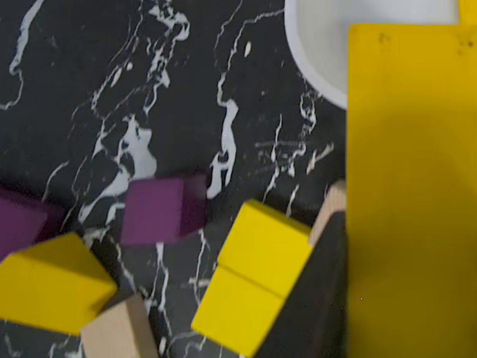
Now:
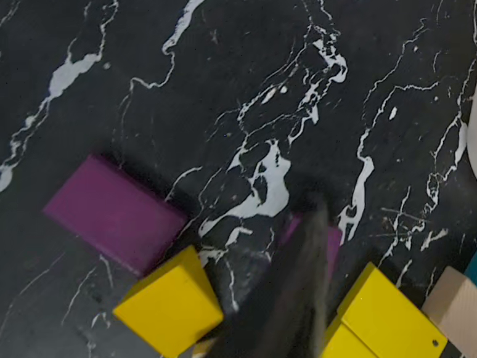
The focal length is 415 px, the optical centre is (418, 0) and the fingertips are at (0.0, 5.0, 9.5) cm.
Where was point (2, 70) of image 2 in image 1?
out of view
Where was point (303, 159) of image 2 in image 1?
[163, 123]
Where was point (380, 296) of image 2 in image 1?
[252, 230]
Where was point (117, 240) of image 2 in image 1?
out of view
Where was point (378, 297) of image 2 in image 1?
[250, 232]
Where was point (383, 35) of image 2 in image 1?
out of view
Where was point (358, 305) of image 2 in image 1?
[230, 245]
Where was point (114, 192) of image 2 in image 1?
out of view
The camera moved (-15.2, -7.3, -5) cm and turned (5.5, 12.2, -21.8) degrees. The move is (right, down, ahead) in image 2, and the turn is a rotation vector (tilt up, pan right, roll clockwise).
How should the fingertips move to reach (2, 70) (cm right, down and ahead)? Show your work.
Match in image 1: out of view, so can't triangulate
Depth by eye ≈ 22.1 cm
Right of the camera ≈ -22.2 cm
Down from the camera ≈ 3.5 cm
Offset = (right, down, depth) - fingertips = (-22.2, 3.5, 22.1) - (0.0, 5.0, 9.5) = (-22.2, -1.5, 12.6) cm
Would closing now pinch that exact spot? no
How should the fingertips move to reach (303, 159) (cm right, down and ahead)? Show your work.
Match in image 1: (163, 123)
Lens distortion: small
Corrected for the turn = (163, 123) rotated by (-5.5, -12.2, 21.8) degrees = (-32, 48)
Shift in x = -32 - 303 = -335 px
Pixels from centre = -32 - 418 = -450 px
Depth = (focal length · move right - pixels from centre · move ahead) / shift = (415 · (-15.2) - (-450) · (-5)) / (-335) = (-6308 - 2250) / (-335) = -8558 / (-335) = 25.5 cm
Right of the camera ≈ -7.1 cm
Down from the camera ≈ 9.2 cm
Offset = (right, down, depth) - fingertips = (-7.1, 9.2, 25.5) - (0.0, 5.0, 9.5) = (-7.1, 4.2, 16.0) cm
Would closing now pinch that exact spot? no
